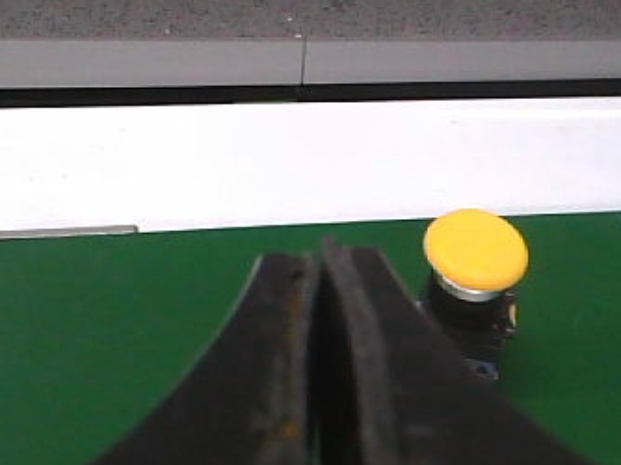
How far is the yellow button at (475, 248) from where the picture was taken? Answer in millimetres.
350 millimetres.
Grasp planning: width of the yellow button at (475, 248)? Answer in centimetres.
3.9 centimetres.
